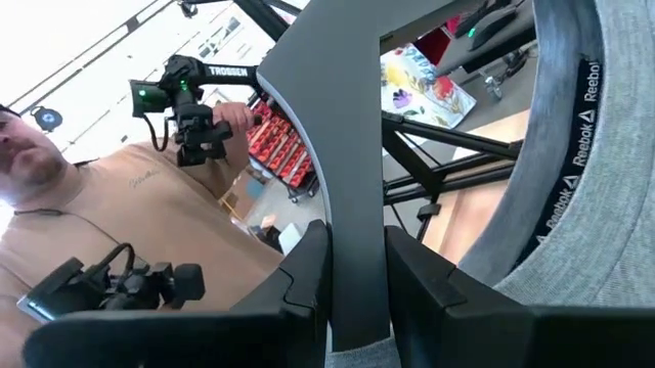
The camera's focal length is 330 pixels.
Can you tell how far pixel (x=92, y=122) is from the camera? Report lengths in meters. 3.20
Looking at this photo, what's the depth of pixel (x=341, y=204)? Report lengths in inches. 4
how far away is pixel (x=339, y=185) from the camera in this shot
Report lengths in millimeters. 97
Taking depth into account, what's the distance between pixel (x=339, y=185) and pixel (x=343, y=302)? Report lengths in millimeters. 33
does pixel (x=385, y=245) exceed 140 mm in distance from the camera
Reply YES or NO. NO.
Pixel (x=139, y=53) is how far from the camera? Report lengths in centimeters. 346
